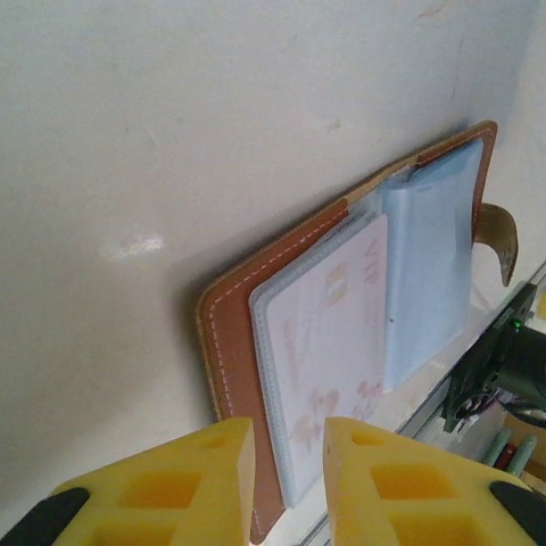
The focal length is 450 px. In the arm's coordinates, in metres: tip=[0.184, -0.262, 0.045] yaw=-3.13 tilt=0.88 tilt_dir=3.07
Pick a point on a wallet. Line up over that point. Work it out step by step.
Wallet: pixel (224, 321)
Spot straight below the gripper: (206, 384)
Error right in the image ≈ 0.007 m
Error up in the image ≈ 0.015 m
Image right, in the arm's axes = (cos(yaw), sin(yaw)) = (cos(-3.13), sin(-3.13)) = (-1.000, -0.012)
Image up, in the arm's axes = (-sin(yaw), cos(yaw)) = (0.012, -1.000)
Move = error right × image right + error up × image up = 0.007 × (-1.000, -0.012) + 0.015 × (0.012, -1.000) = (-0.007, -0.015) m
New position = tip + move = (0.184, -0.262) + (-0.007, -0.015) = (0.177, -0.277) m
Distance to move = √((-0.007)² + (-0.015)²) = 0.017 m
Already lined up (within 0.02 m)? 0.017 < 0.02, so yes
